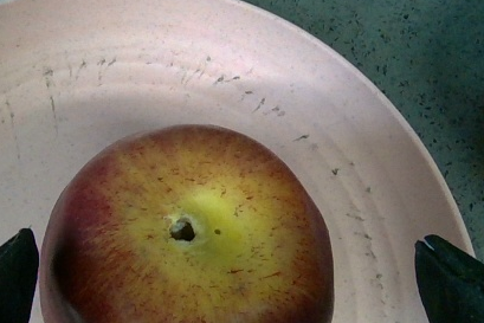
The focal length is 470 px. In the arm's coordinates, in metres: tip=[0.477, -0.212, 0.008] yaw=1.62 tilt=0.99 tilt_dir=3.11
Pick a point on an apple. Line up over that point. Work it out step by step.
Apple: at (188, 321)
Where the gripper would land: (222, 249)
Error right in the image ≈ -0.008 m
Error up in the image ≈ -0.016 m
Image right, in the arm's axes = (cos(yaw), sin(yaw)) = (cos(1.62), sin(1.62)) = (-0.049, 0.999)
Image up, in the arm's axes = (-sin(yaw), cos(yaw)) = (-0.999, -0.049)
Move = error right * image right + error up * image up = -0.008 * (-0.049, 0.999) + (-0.016) * (-0.999, -0.049) = (0.016, -0.007) m
Target = tip + move = (0.477, -0.212) + (0.016, -0.007) = (0.493, -0.219) m
Distance to move = sqrt(0.016^2 + (-0.007)^2) = 0.017 m
Lined up before the move (within 0.02 m)? 0.017 < 0.02, so yes
